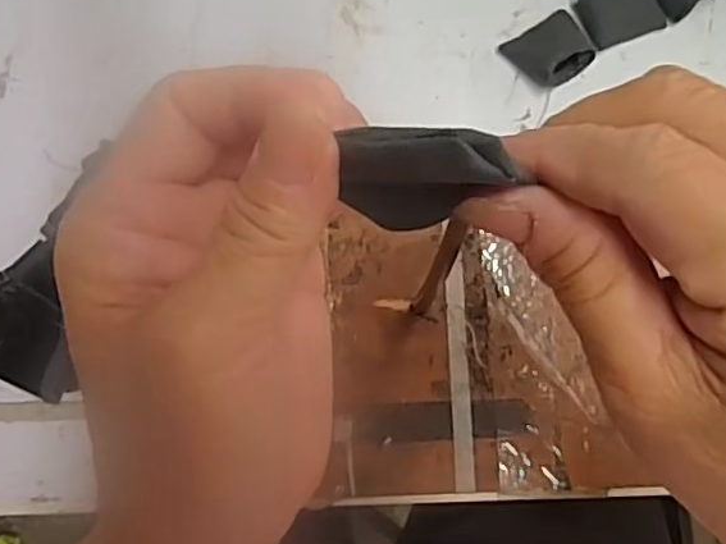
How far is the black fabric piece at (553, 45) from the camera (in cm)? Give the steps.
Edges: (518, 72), (585, 32)
Real size ~ 4.2 cm
Size in the image = sqrt((585 - 518)**2 + (72 - 32)**2) = 78 px
Focal length ~ 730 px
Distance from the camera = focal length * real size / size in the image = 730 * 4.2 / 78 = 39.3 cm
